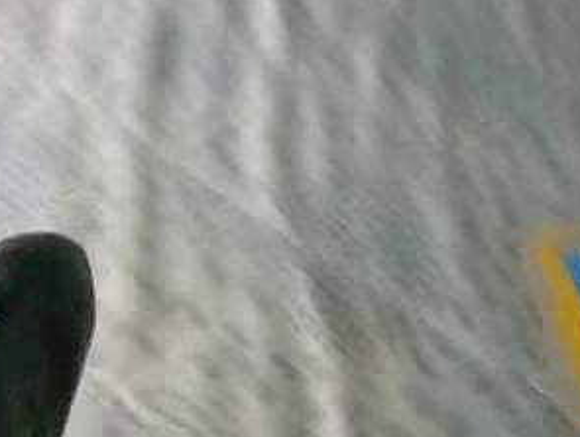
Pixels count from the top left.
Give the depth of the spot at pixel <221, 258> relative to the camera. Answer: From the lens, the spot at pixel <221, 258> is about 30.2 cm away.
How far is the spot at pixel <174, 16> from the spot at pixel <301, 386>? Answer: The direct distance between the spot at pixel <174, 16> and the spot at pixel <301, 386> works out to 25.1 cm.
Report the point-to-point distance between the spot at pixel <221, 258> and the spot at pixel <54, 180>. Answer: Going straight from the spot at pixel <221, 258> to the spot at pixel <54, 180> covers 8.4 cm.
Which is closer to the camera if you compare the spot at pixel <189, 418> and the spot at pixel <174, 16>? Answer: Weighing the spot at pixel <189, 418> against the spot at pixel <174, 16> for camera distance, the nearer is the spot at pixel <189, 418>.
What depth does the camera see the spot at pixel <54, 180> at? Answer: In this image, the depth of the spot at pixel <54, 180> is roughly 33.2 cm.
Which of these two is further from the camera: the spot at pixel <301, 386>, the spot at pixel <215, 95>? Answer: Depth comparison of the spot at pixel <301, 386> and the spot at pixel <215, 95>: the farther is the spot at pixel <215, 95>.
